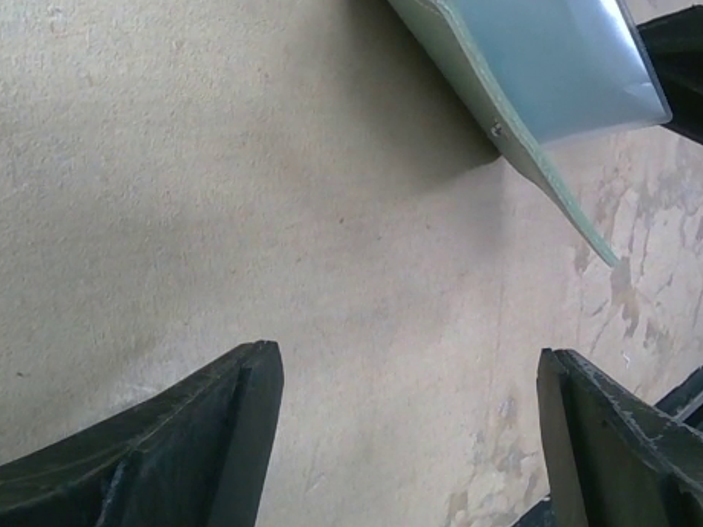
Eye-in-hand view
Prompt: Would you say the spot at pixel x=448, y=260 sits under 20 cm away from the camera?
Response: nope

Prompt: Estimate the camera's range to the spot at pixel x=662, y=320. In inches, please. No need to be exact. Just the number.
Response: 15

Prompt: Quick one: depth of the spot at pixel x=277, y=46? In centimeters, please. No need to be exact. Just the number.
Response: 19

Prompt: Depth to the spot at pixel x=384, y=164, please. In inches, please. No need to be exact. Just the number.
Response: 9

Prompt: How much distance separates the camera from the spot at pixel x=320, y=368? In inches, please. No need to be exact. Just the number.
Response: 8

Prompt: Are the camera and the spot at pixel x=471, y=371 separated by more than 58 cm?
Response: nope

